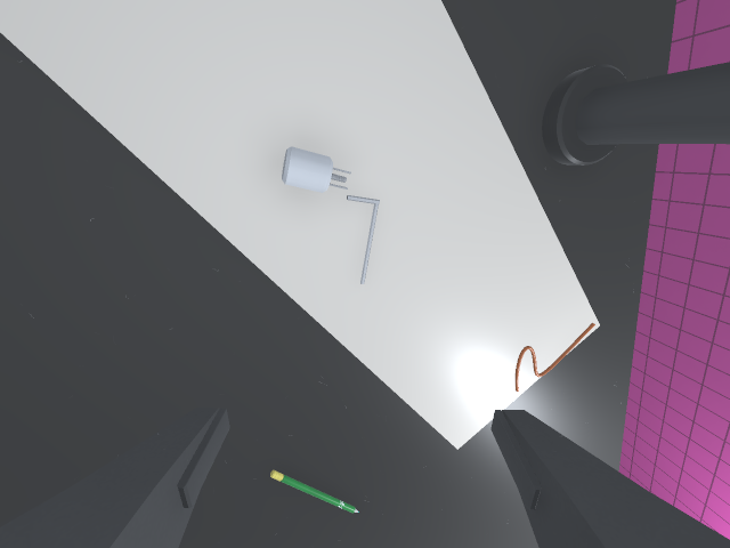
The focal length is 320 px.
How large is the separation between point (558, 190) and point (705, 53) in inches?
11.63

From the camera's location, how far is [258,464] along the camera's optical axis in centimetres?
36.8

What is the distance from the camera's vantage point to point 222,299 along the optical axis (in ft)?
0.970

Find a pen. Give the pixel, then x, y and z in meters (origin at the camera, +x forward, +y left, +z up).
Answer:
[313,491], at (0.397, 0.064, -0.268)

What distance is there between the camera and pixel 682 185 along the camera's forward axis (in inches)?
18.86

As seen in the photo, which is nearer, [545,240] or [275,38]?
[275,38]

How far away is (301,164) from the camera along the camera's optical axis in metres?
0.240

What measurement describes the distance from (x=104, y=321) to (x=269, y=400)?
0.552 ft

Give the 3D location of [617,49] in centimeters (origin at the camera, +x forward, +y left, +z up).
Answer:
(32.1, -25.2, 22.4)

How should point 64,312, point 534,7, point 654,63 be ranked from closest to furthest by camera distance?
point 64,312, point 534,7, point 654,63

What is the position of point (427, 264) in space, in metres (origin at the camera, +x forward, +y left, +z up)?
(0.341, -0.066, 0.010)

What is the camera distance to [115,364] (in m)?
0.289

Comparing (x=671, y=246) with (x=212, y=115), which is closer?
(x=212, y=115)

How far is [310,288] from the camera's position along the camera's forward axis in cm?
31.4

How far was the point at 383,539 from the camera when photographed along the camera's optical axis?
0.476 metres

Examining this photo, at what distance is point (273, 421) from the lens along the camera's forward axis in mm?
355

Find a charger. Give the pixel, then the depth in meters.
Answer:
[309, 170], 0.242 meters

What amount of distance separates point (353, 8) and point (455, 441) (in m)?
0.498

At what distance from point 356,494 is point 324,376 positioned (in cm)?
20.0

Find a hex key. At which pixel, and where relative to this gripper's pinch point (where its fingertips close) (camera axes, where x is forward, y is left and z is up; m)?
(371,230), offset (0.217, -0.007, 0.082)
